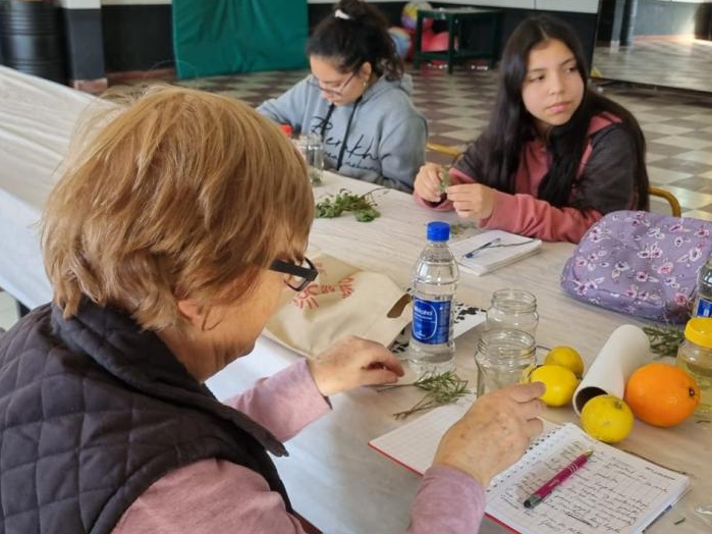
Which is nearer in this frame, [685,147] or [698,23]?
[685,147]

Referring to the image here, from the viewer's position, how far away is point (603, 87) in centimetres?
914

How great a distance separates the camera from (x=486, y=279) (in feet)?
5.64

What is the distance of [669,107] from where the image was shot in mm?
8159

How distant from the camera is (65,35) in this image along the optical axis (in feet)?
24.6

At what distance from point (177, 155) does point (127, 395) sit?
0.78 ft

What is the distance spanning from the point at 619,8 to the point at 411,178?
716 cm

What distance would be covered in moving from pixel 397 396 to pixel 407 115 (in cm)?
161

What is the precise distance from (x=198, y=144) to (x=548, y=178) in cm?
154

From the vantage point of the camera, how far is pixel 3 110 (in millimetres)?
3169

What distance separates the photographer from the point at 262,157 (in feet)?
2.72

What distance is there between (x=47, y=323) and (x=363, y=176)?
1920 mm

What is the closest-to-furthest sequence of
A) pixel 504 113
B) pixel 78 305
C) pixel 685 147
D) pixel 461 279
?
1. pixel 78 305
2. pixel 461 279
3. pixel 504 113
4. pixel 685 147

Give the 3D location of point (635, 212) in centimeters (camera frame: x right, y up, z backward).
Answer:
(56, 11, -161)

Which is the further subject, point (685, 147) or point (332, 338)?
point (685, 147)

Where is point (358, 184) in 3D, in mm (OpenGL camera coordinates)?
(7, 251, -2462)

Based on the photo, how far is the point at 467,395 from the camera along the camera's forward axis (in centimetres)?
126

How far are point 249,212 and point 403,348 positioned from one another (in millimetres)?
639

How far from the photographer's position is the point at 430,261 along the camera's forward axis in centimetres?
148

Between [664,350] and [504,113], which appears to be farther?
[504,113]

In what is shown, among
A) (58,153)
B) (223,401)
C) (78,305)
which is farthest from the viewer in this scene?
(58,153)

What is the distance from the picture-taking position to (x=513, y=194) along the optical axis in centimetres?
227

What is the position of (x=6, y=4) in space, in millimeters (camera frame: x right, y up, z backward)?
(-3092, 2322, -7188)
